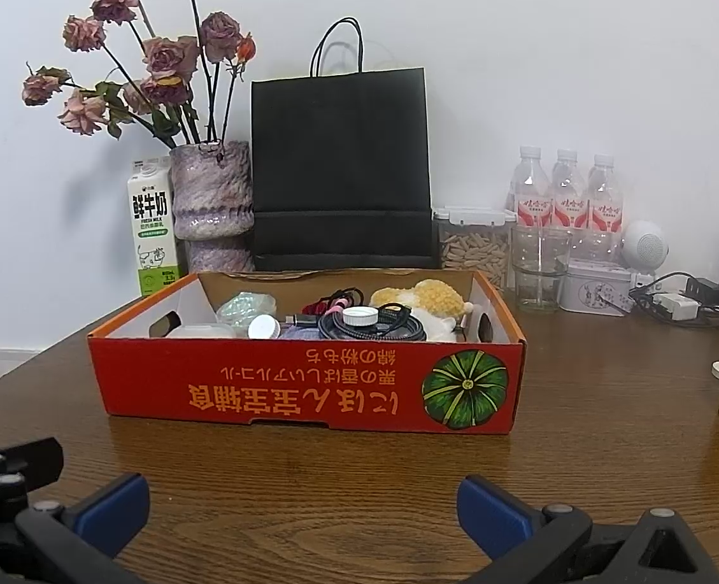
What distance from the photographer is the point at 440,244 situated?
0.663 meters

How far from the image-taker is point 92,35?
55.3 centimetres

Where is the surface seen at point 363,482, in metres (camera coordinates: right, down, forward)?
(0.004, 0.115, 0.273)

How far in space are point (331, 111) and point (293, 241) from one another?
19.8 cm

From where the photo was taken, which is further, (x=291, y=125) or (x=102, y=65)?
(x=102, y=65)

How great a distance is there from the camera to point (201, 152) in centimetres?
65.4

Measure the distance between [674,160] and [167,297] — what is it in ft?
2.660

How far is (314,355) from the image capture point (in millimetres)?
314

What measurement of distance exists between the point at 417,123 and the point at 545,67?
274mm

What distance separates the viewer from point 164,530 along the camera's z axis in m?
0.223

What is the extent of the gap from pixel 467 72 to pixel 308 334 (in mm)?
538

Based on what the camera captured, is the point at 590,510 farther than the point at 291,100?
No

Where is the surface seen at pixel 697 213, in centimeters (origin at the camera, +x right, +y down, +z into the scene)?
(60.3, -16.4, 67.9)

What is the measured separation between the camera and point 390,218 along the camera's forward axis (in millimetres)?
653

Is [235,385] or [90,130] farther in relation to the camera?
[90,130]

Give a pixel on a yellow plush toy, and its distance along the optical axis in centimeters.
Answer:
[421,295], 47.1 centimeters

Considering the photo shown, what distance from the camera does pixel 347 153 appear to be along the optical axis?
2.115 feet

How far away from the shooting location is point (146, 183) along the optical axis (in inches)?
27.86

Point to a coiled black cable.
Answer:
(381, 331)
